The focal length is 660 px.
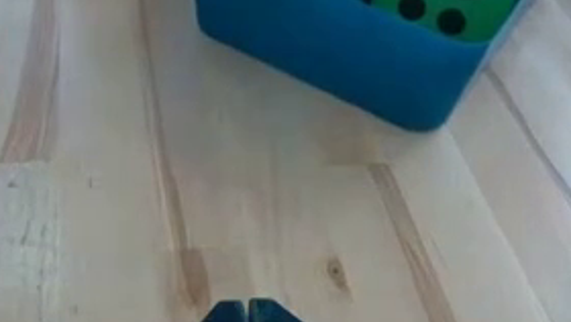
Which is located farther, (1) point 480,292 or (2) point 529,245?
(2) point 529,245

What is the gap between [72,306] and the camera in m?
0.280

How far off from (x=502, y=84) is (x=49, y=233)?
29.0 centimetres

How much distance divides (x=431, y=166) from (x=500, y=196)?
39mm

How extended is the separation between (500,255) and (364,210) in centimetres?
6.9

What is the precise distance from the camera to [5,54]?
39.4cm

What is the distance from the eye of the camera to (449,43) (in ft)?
1.131

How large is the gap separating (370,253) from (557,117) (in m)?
0.168

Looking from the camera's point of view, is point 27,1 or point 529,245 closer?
point 529,245

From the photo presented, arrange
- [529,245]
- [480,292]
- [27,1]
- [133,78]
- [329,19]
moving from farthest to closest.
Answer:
[27,1], [133,78], [329,19], [529,245], [480,292]

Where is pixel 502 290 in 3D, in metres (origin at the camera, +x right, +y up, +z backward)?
(0.101, -0.061, -0.324)

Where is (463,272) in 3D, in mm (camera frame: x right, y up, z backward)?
(84, -54, -328)

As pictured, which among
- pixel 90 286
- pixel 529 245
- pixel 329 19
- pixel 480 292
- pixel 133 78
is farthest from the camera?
pixel 133 78

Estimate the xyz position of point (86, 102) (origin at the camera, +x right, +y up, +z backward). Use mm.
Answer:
(-114, 33, -374)

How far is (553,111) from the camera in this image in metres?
0.427

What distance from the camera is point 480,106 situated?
1.377 feet

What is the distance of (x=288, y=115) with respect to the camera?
0.390m

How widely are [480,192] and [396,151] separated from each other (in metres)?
0.049

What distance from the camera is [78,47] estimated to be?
408mm

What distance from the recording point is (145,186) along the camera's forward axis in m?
0.336

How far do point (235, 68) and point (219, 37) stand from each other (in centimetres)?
2.8

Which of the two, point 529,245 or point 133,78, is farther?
point 133,78

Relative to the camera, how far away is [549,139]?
0.407 metres
